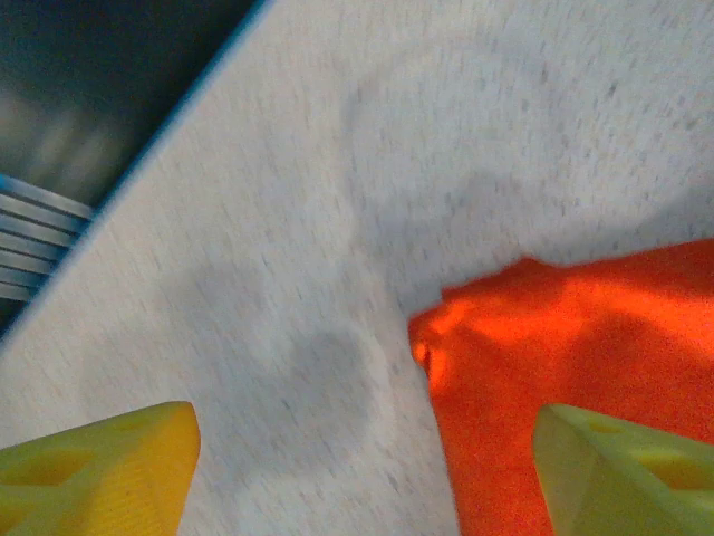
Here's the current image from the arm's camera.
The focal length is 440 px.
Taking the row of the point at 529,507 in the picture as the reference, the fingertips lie above it.
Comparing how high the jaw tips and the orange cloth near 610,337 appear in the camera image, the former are lower.
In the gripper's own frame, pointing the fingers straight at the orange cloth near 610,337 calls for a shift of 11 centimeters right and 4 centimeters down.
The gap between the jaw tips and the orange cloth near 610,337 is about 14 centimeters.
